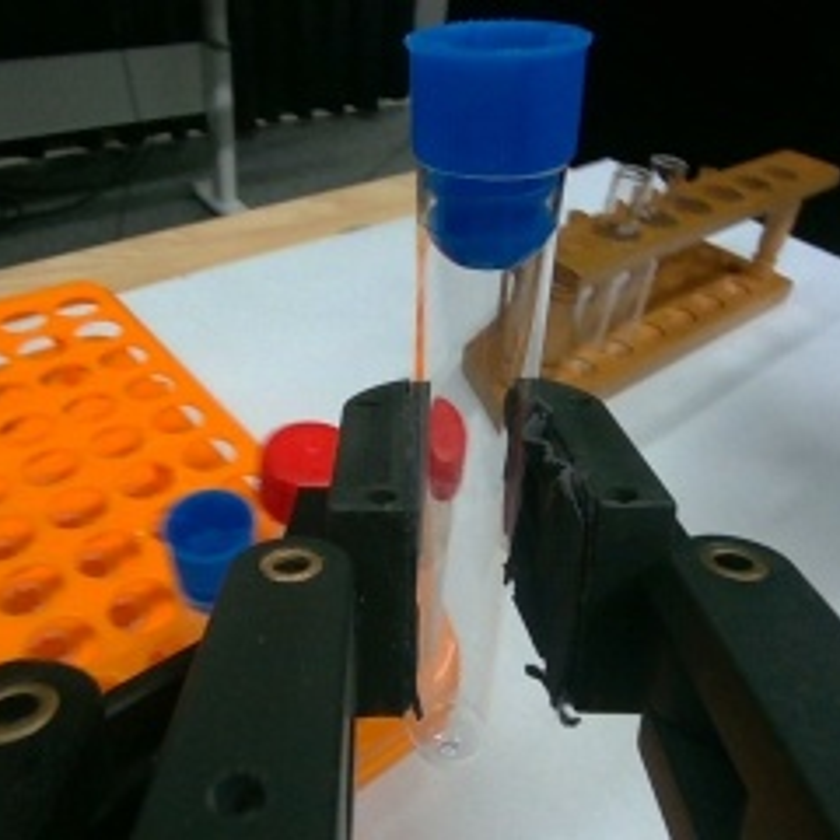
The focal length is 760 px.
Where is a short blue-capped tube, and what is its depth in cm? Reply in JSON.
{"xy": [211, 519], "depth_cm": 13.5}
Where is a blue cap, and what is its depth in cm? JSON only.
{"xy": [495, 68], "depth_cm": 5.2}
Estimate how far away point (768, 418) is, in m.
0.380
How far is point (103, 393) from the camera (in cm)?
27.4
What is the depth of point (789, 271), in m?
0.516
